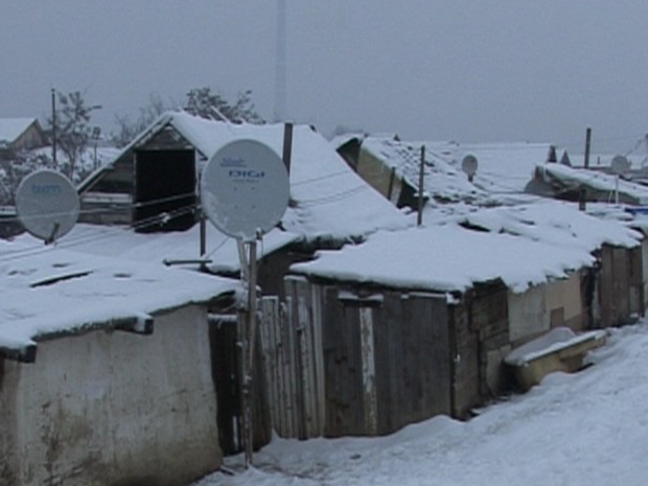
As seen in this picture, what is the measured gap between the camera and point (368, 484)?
26.9 ft

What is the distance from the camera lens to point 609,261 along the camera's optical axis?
57.9 ft

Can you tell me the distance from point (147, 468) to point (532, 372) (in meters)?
6.00

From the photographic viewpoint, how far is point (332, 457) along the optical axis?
10.0 meters

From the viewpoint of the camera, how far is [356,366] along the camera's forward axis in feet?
36.8

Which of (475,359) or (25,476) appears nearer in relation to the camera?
(25,476)

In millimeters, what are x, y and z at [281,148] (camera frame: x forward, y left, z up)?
(19499, 964, 2144)

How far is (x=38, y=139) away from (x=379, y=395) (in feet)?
169

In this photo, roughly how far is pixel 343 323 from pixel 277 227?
493 cm

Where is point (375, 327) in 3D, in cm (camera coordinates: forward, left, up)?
(1120, -68, -111)

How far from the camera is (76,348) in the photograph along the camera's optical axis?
8.09 m

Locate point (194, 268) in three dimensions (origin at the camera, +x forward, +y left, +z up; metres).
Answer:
(13.95, 2.10, -0.41)

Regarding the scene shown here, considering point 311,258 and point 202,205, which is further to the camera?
point 311,258

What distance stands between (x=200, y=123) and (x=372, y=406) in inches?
332

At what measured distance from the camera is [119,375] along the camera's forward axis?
8.58 meters

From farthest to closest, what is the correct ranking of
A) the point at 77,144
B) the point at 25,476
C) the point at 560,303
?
1. the point at 77,144
2. the point at 560,303
3. the point at 25,476

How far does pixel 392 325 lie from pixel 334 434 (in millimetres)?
1637

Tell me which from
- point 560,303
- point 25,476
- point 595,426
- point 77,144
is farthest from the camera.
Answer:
point 77,144

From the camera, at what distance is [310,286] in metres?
11.6

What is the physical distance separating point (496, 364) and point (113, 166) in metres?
9.53

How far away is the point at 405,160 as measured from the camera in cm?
2564

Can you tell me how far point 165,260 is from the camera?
1384 centimetres

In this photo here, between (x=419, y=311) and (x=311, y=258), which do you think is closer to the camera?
(x=419, y=311)
